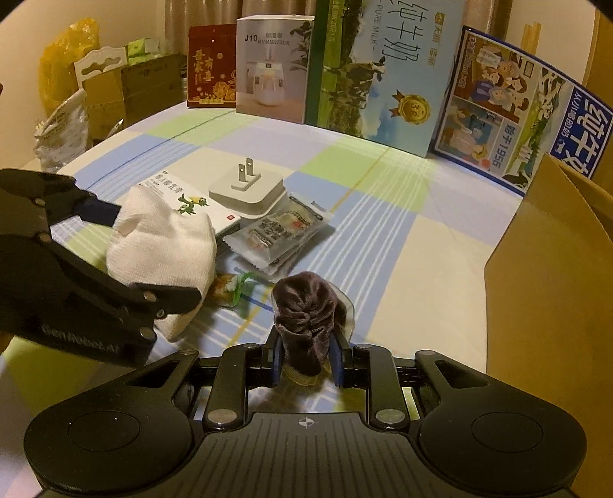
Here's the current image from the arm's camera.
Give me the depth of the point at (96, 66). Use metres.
The depth is 0.825m.
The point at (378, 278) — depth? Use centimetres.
Somewhere near 21.9cm.
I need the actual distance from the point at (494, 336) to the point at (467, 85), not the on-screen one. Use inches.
It comes to 14.0in.
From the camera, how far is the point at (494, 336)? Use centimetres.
I'd say 17.4cm.
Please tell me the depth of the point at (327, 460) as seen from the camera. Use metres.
0.045m from the camera.
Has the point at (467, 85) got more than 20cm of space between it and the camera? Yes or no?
Yes
